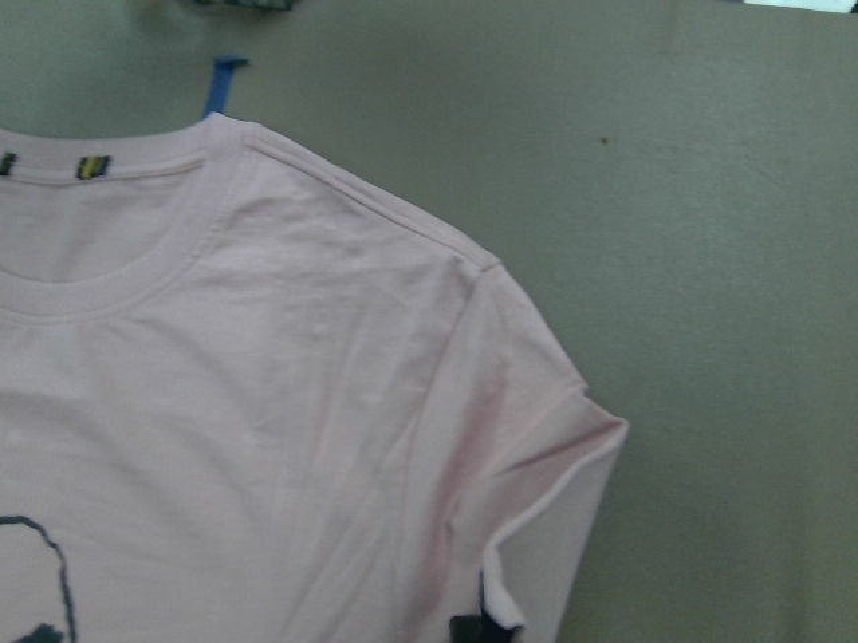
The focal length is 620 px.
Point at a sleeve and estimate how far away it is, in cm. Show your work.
Location: (511, 429)
Edges: (453, 595), (556, 339)
Apparent size = √((556 - 453)² + (595 - 339)²) = 276 px
Real size ≈ 10.7 cm
Distance = focal length × real size / apparent size = 620 × 10.7 / 276 = 24.0 cm
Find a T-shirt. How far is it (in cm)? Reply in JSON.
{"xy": [290, 405], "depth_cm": 25.9}
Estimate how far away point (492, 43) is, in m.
0.294
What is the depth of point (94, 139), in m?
0.305
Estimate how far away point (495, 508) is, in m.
0.237
